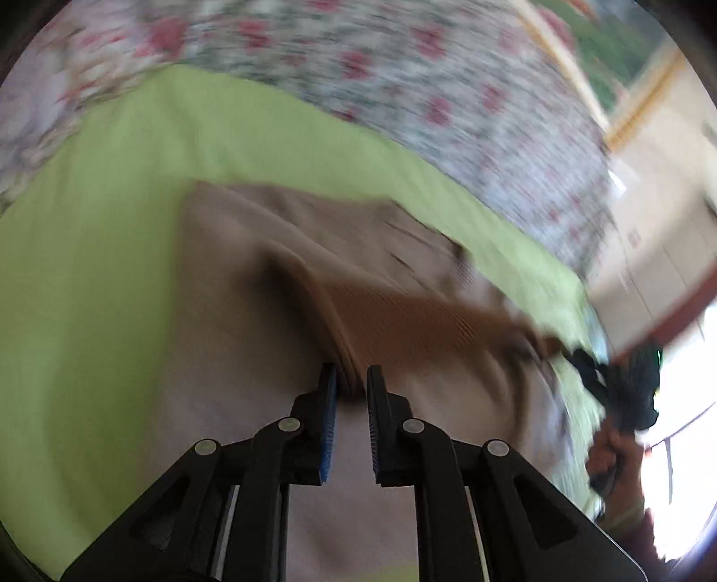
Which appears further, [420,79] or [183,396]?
[420,79]

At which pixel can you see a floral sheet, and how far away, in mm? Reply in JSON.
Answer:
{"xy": [403, 89], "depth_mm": 299}

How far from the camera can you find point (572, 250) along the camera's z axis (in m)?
0.692

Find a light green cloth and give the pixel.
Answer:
[112, 202]

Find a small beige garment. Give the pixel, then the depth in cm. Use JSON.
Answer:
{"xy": [277, 250], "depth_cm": 20.7}

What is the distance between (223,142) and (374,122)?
0.749ft

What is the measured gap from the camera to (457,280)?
1.120 ft

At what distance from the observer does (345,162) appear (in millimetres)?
309

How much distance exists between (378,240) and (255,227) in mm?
132

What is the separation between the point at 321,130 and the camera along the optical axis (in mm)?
304

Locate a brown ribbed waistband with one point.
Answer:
(403, 314)

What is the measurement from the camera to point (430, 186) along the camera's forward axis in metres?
0.392

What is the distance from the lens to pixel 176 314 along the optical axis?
15.4 cm

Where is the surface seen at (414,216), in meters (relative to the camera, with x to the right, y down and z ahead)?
(0.080, -0.112, 0.355)

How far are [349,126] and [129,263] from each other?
327 millimetres

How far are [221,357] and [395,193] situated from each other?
0.291 metres

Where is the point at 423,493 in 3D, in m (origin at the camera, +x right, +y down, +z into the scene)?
(0.016, 0.045, 0.051)

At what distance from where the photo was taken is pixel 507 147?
0.400 meters

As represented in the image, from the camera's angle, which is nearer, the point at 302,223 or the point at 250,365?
the point at 250,365

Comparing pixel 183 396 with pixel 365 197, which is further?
pixel 365 197

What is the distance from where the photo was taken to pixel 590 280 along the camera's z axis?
75.5 cm
